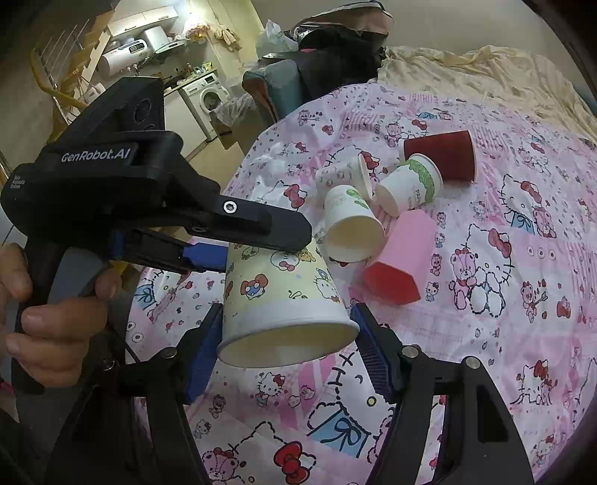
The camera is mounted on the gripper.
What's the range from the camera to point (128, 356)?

About 22.7 centimetres

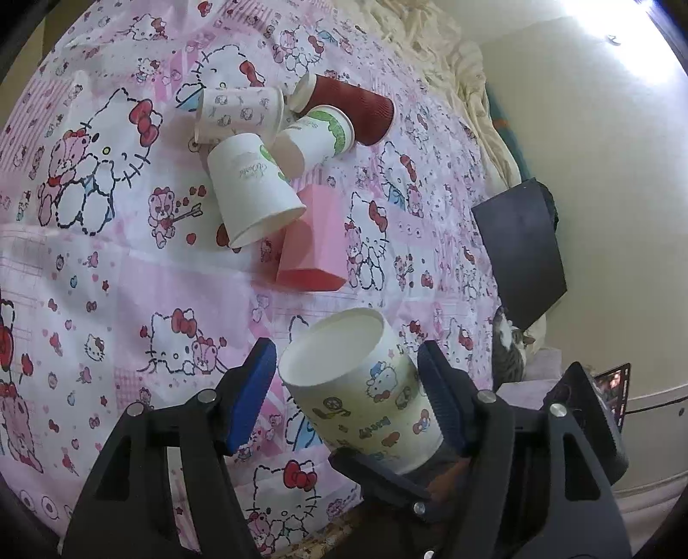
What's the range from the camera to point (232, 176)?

About 17.8 centimetres

